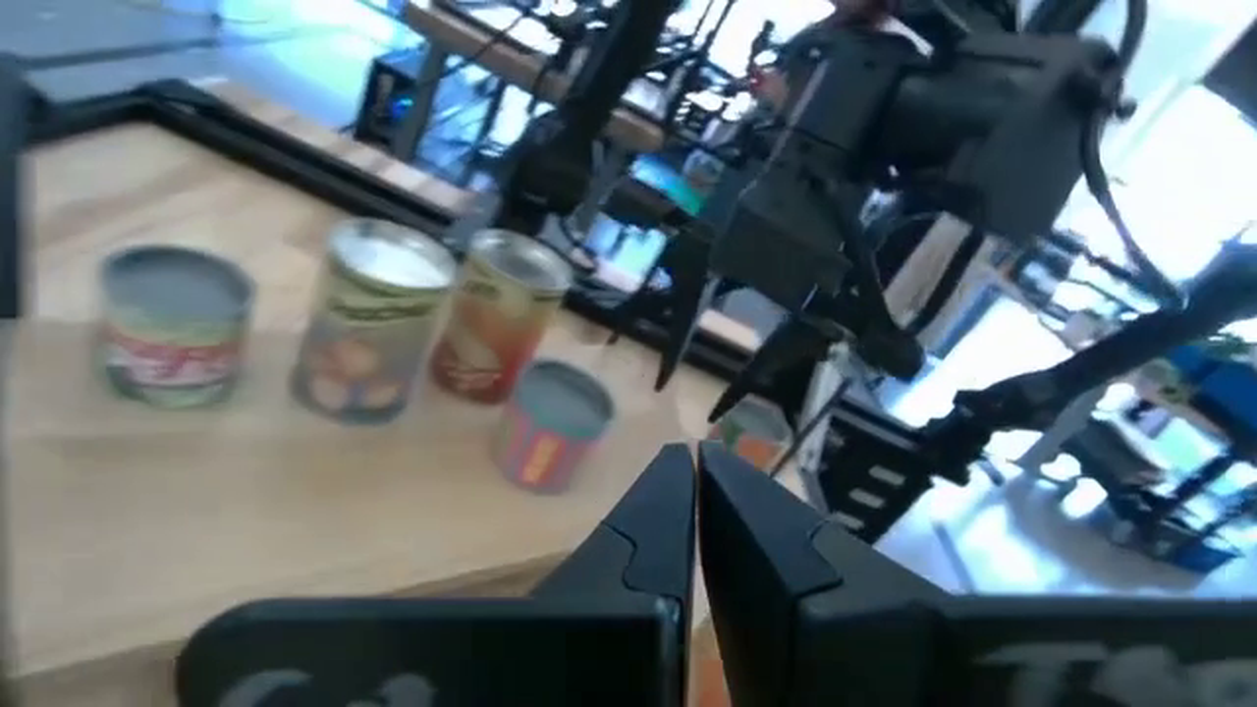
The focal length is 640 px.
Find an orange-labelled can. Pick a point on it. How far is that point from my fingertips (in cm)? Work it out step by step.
Where the fingertips would meet: pixel (694, 470), depth ≈ 11.0 cm
Orange-labelled can: pixel (517, 275), depth ≈ 39.1 cm
Ahead = object depth − fingertip depth = 39.1 − 11.0 = 28.1 cm
Right of the fingertips ≈ -8.2 cm
Down from the fingertips ≈ -7.0 cm
Straight-line distance = √(ahead² + right² + down²) = √(28.1² + (-8.2)² + (-7.0)²) = 30.1 cm
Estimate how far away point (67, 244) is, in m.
0.435
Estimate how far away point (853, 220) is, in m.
0.300
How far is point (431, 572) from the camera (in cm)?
31.6
